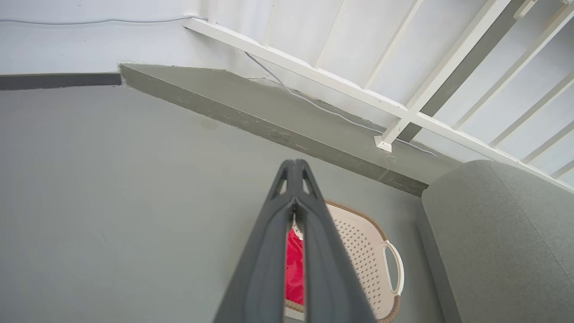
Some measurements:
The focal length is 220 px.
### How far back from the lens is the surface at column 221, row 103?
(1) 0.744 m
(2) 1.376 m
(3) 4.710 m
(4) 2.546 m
1

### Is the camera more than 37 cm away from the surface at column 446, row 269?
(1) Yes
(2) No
1

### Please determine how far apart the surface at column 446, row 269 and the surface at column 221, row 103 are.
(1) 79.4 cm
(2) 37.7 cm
1

